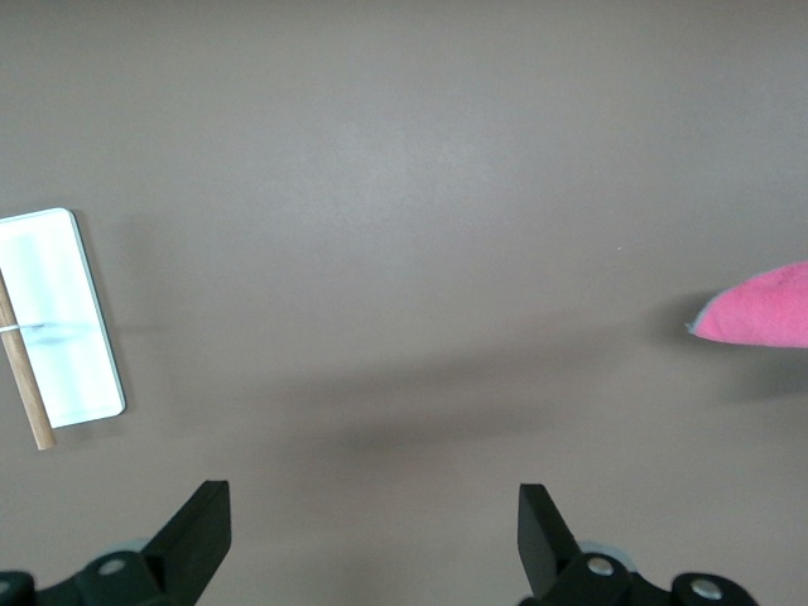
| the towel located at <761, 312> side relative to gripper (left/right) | Right. |
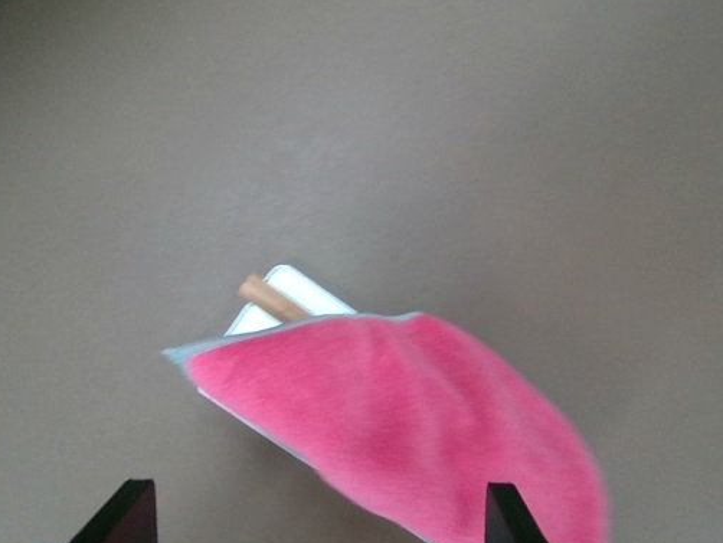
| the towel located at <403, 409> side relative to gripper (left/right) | Right. |
